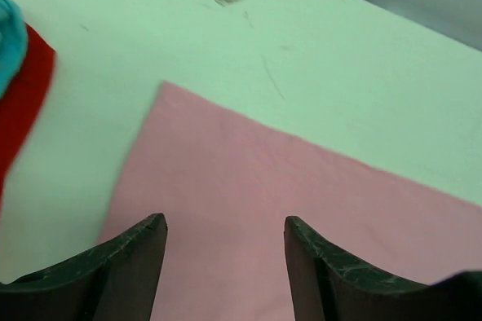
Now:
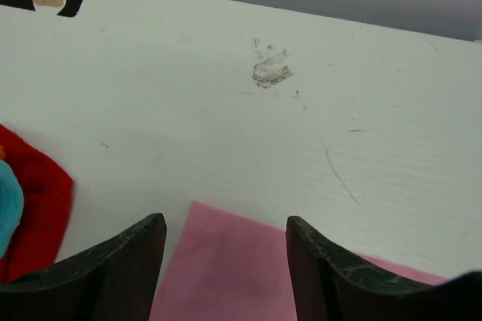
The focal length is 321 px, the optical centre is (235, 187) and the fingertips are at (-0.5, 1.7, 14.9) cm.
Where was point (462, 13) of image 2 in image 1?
out of view
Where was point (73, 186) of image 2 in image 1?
[55, 55]
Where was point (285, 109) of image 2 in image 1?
[236, 24]
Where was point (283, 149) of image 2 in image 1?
[233, 54]
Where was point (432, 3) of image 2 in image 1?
out of view
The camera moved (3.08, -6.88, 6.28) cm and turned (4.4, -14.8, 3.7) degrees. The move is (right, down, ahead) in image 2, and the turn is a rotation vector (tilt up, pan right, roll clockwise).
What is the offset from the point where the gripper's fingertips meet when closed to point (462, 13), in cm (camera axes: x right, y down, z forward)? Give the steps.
Same point in image 1: out of view, so can't triangulate
Estimated depth ≈ 20.9 cm
Right of the camera ≈ 15.0 cm
Down from the camera ≈ -11.5 cm
Offset = (right, down, depth) - fingertips = (15.0, -11.5, 20.9) - (-0.5, 1.7, 14.9) = (15.5, -13.2, 6.0) cm
Between the fingers? no
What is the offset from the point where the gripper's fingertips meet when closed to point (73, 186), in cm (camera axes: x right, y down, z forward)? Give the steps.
Same point in image 1: (55, 55)
Lens distortion: small
With the camera's turn undone = (55, 55) rotated by (-4.4, 14.8, -3.7) degrees = (149, 102)
Shift in y = 102 - 186 = -84 px
Pixels from centre = 102 - 187 = -85 px
Depth = (focal length · move down - pixels from centre · move ahead) / shift = (321 · (-6.88) - (-85) · 6.28) / (-84) = (-2208.48 - (-533.8)) / (-84) = -1674.68 / (-84) = 19.9 cm
Right of the camera = (x - centre x) · depth / focal length = (73 - 235) · 19.9 / 321 = -10.0 cm
Down from the camera = (y - centre y) · depth / focal length = (186 - 187) · 19.9 / 321 = -0.1 cm
Offset = (right, down, depth) - fingertips = (-10.0, -0.1, 19.9) - (-0.5, 1.7, 14.9) = (-9.5, -1.8, 5.0) cm
Between the fingers? no
